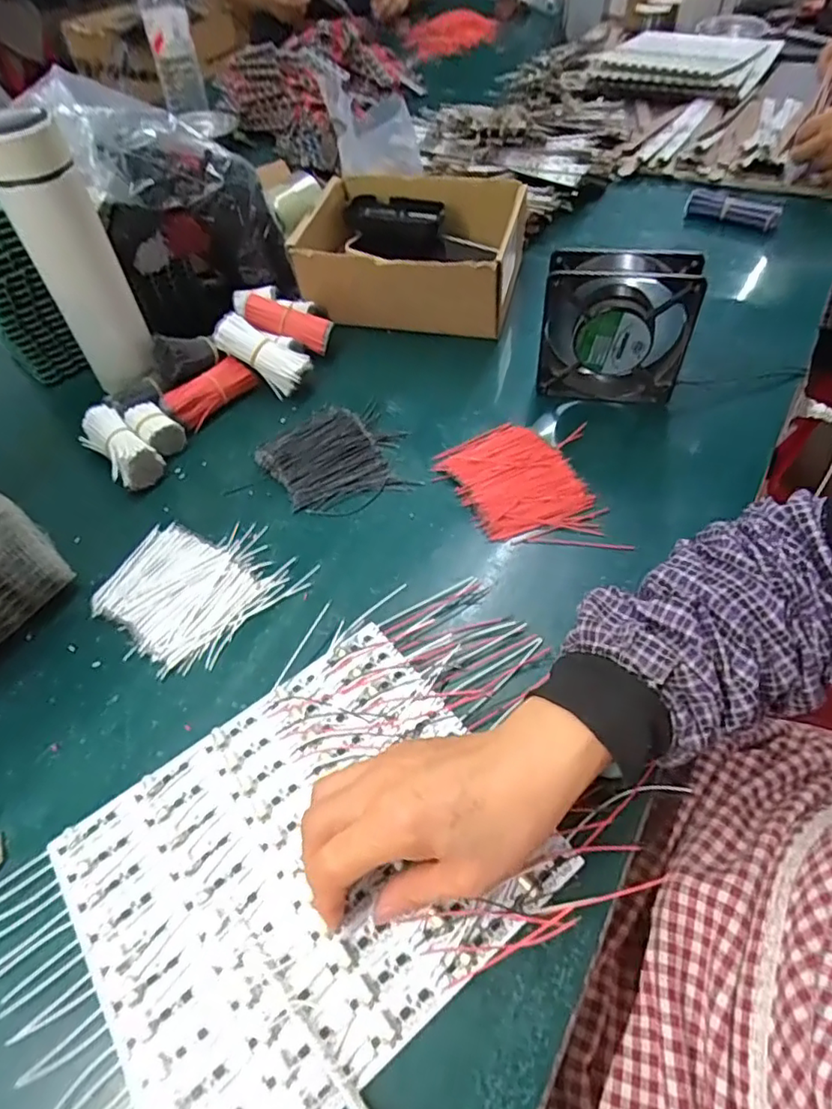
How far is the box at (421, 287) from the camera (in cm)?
65.1
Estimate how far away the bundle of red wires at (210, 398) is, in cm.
57.6
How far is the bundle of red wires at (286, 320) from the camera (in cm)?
60.9
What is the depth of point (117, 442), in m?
0.516
